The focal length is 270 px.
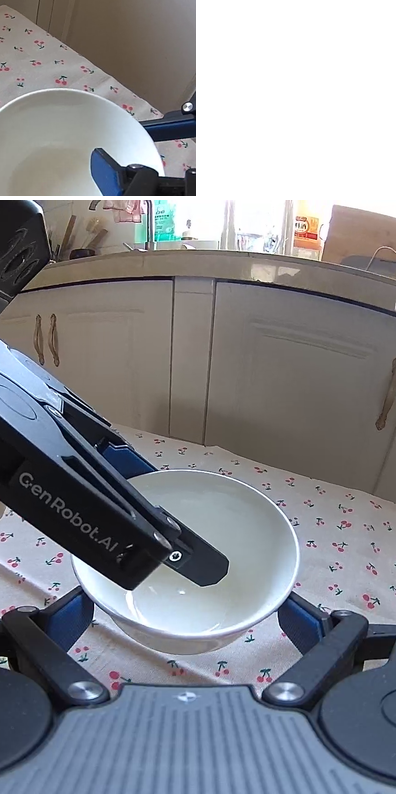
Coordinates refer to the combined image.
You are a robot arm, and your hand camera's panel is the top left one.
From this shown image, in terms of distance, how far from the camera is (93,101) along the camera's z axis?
0.174 meters

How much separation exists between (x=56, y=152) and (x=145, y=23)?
1.947ft

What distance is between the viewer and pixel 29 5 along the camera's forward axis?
835 millimetres

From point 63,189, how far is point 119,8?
633 mm

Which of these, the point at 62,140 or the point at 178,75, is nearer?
the point at 62,140

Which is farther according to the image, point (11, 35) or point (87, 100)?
point (11, 35)

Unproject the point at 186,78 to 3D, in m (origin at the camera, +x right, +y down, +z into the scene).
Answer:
(0.241, -0.050, 0.710)

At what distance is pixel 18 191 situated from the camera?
5.81 inches

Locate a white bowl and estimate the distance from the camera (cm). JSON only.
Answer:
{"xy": [60, 157], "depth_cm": 17.3}

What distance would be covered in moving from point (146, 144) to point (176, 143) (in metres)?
0.163

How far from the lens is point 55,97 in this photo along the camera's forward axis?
0.542ft

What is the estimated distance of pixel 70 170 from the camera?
172 millimetres

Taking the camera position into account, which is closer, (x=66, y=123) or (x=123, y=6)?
(x=66, y=123)

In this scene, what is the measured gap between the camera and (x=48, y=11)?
2.841ft

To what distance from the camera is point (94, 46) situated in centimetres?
84.3

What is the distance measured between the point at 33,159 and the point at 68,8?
2.392 feet

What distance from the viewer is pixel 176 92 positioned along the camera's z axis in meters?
0.751

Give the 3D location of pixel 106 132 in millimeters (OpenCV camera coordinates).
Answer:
(6, 22, 179)
